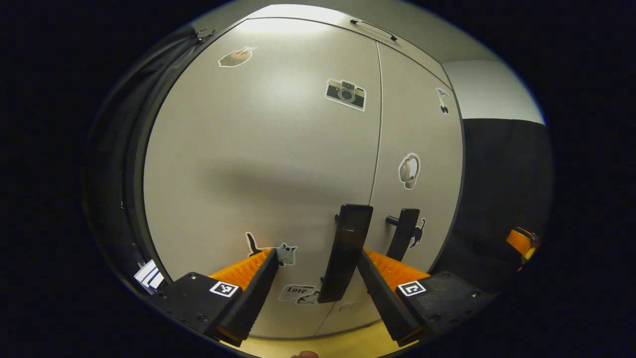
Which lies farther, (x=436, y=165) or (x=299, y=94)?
(x=436, y=165)

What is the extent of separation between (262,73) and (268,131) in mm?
80

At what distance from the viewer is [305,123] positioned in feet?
0.475

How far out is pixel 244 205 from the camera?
0.139 m

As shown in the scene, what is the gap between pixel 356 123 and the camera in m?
0.158

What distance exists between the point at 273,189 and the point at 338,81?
154 millimetres

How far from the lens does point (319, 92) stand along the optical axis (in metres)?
0.144

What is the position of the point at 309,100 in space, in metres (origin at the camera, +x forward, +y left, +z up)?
(0.143, 0.008, 0.095)

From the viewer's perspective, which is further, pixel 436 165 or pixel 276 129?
pixel 436 165

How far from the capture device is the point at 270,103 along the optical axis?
13.3 centimetres

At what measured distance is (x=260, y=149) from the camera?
0.137 m

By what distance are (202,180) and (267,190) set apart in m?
0.067

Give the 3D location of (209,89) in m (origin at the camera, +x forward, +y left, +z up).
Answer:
(0.113, 0.115, 0.112)

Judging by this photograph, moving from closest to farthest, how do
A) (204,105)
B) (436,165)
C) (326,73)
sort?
1. (204,105)
2. (326,73)
3. (436,165)

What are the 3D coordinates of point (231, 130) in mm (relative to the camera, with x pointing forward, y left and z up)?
(127, 81, 56)

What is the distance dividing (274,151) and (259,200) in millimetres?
54

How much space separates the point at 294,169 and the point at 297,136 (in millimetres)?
35

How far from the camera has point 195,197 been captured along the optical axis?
12.4 centimetres

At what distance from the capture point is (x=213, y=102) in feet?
0.385

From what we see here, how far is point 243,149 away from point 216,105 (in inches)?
2.54

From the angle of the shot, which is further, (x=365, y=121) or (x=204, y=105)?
(x=365, y=121)

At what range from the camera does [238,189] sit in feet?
0.447

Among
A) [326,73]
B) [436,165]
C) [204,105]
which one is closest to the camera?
[204,105]
